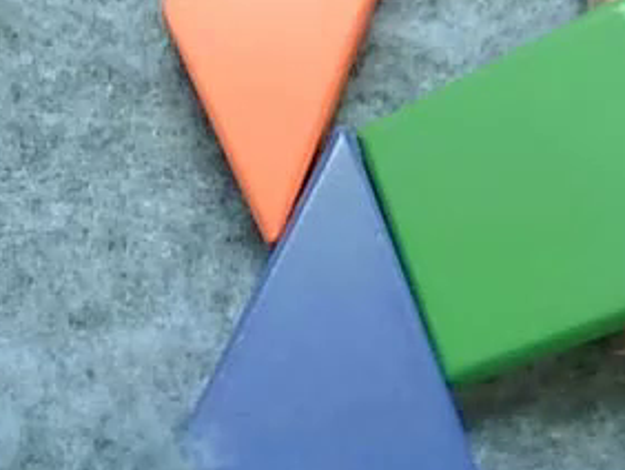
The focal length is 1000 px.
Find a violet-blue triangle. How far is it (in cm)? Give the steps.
Pixel: (362, 406)
Edge pixels: (199, 467), (442, 377)
Size in pixels = √((442 − 199)² + (467 − 377)²) = 259 px
Real size ≈ 3.1 cm
Depth = focal length × real size / size in pixels = 1000 × 3.1 / 259 = 12.0 cm
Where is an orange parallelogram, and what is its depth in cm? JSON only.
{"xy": [284, 7], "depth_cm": 12.6}
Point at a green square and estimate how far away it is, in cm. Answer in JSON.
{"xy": [548, 185], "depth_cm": 11.4}
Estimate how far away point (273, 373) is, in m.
0.121
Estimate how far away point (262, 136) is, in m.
0.125
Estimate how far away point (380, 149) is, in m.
0.123
